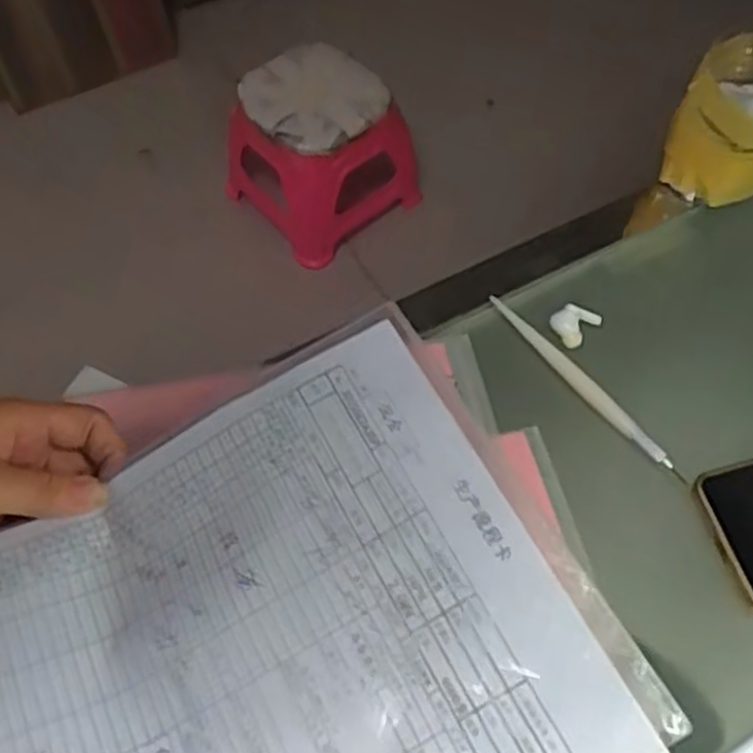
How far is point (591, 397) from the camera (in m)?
0.449
